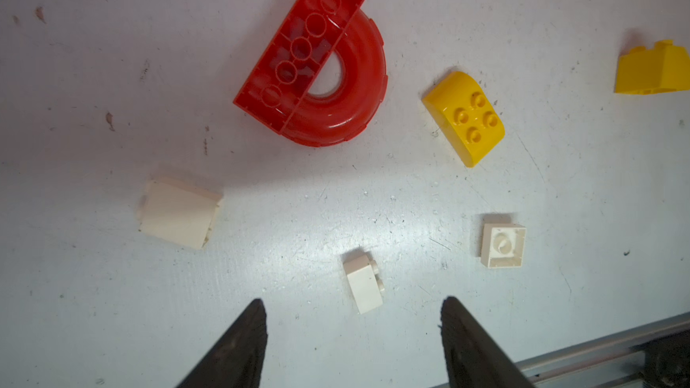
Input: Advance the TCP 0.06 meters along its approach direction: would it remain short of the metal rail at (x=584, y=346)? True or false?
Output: True.
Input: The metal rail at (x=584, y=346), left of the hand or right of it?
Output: Right.
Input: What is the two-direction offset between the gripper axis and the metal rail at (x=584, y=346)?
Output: Right by 0.223 meters, down by 0.170 meters.
